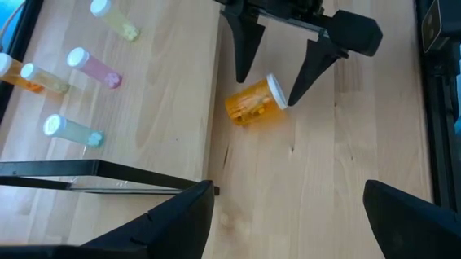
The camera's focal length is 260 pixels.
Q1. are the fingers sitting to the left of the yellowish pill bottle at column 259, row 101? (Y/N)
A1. N

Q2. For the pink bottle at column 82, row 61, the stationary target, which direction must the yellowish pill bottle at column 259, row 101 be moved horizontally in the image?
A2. Left

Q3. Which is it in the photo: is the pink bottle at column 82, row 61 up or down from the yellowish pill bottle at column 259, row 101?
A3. Up

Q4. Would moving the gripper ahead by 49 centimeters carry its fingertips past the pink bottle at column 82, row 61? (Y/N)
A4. Y

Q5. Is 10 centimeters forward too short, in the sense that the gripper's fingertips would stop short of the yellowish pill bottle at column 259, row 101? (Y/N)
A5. Y

